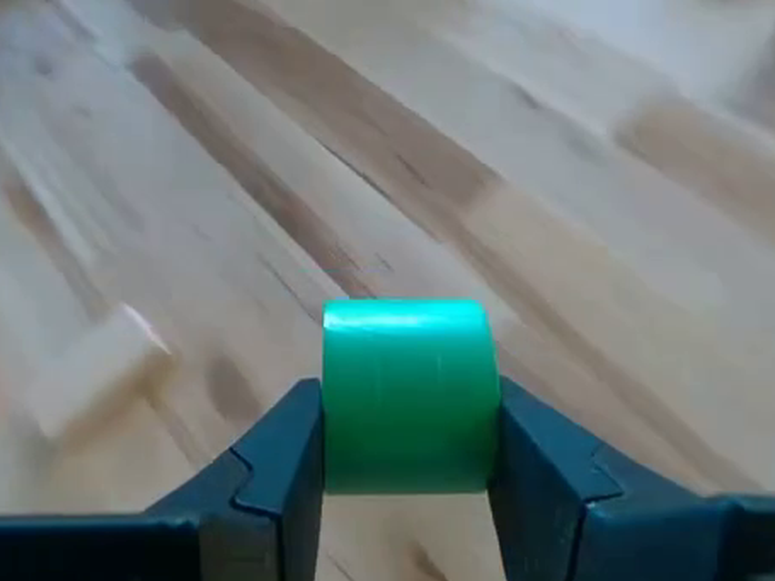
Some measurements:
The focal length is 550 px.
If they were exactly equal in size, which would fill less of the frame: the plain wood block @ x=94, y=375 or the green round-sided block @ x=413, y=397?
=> The plain wood block
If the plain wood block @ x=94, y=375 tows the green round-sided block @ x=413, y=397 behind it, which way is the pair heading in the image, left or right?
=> Left
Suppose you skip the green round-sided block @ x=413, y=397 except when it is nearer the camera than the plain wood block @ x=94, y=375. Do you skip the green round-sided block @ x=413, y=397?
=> No
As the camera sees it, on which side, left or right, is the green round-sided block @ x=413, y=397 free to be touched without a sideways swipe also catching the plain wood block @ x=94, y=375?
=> Right
